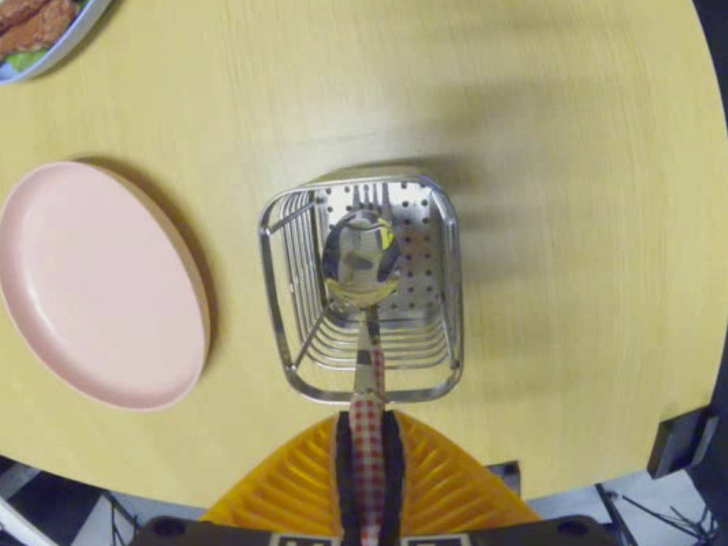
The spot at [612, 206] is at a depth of 244 mm.
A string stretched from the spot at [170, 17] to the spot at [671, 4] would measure 352 mm.
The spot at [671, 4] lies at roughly 190 mm from the camera.
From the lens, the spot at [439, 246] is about 254 mm away.
